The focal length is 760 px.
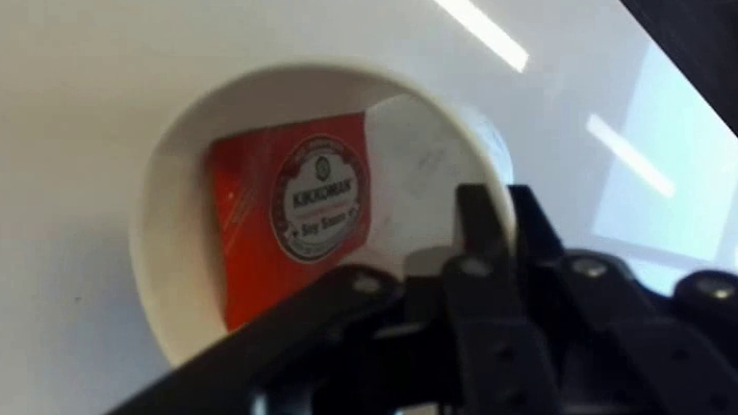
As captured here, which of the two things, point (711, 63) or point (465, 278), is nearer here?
point (465, 278)

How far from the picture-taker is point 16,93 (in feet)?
0.626

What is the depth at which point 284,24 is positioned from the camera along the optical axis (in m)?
0.245

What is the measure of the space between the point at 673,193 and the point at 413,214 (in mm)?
319

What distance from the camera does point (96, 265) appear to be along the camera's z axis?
21.5cm

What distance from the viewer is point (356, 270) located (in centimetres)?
12.4

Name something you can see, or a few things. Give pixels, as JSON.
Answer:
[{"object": "red soy sauce packet", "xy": [317, 200]}]

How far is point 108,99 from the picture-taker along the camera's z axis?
208 mm

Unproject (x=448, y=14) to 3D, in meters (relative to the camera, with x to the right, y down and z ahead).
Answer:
(0.031, -0.077, 0.299)

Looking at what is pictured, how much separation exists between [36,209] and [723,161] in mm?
443

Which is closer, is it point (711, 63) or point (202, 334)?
point (202, 334)

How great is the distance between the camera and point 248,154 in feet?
0.591

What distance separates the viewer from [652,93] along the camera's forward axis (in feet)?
1.389

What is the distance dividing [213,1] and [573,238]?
236 millimetres

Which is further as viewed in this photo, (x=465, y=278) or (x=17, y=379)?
(x=17, y=379)

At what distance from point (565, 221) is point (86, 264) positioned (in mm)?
245

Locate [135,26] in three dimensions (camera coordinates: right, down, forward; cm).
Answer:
(-6.6, -5.1, 21.0)

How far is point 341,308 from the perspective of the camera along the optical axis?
115 millimetres
